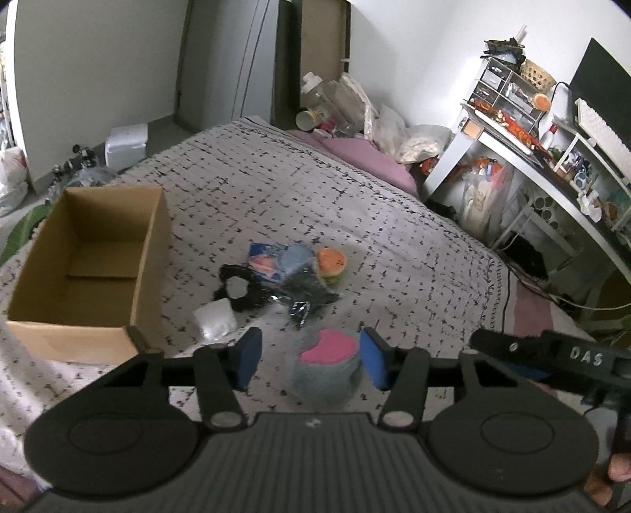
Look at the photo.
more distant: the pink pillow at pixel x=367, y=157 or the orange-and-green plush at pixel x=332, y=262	The pink pillow
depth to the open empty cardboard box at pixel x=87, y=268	30.7 centimeters
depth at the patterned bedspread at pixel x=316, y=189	53.4 centimeters
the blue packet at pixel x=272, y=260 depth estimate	38.0 centimeters
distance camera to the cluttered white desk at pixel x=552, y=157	63.3 centimeters
